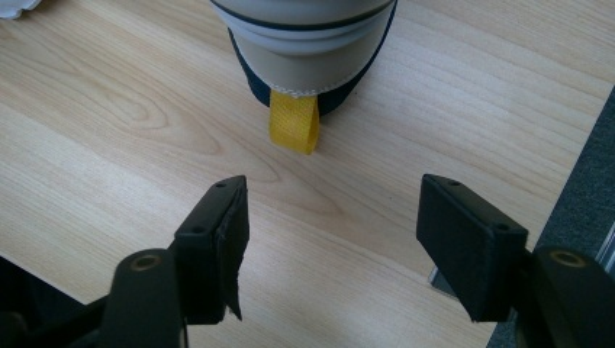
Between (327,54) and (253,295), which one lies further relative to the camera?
(253,295)

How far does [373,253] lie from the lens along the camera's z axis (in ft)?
0.581

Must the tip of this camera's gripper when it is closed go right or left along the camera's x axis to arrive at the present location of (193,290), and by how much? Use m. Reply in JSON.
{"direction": "left", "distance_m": 0.035}

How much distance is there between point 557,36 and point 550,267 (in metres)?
0.175

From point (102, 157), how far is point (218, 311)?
164 millimetres

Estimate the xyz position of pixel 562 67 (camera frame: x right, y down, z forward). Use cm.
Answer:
(14.3, -6.0, 17.5)

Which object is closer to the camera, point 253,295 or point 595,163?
point 253,295

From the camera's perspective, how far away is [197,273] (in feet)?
0.231

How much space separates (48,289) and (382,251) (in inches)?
8.10

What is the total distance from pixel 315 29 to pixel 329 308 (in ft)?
0.484

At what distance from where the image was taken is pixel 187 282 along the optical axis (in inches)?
2.78

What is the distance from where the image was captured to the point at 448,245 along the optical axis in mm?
87

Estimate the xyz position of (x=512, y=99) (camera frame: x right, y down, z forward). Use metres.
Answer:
(0.116, -0.042, 0.176)

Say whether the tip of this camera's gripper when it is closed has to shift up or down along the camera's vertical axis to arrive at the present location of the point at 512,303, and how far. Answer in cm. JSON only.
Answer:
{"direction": "down", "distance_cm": 2.4}

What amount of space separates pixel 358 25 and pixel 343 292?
5.51 inches

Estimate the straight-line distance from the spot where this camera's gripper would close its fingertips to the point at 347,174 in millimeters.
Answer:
70

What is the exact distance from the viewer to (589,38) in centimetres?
17.5

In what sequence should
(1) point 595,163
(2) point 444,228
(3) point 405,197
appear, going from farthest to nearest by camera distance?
(1) point 595,163 > (3) point 405,197 > (2) point 444,228

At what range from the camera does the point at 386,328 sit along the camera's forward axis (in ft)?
0.571

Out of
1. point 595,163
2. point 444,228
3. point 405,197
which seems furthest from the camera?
point 595,163

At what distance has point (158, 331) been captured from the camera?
5.0 centimetres

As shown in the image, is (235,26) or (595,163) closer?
(235,26)

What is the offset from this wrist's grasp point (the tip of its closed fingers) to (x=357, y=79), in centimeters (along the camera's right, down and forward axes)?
(1.4, -4.9, 2.8)

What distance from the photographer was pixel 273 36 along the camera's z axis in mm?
88

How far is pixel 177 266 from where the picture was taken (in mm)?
70

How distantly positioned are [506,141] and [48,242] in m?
0.276

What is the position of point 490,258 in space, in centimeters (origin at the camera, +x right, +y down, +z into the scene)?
(4.1, 1.9, 7.0)
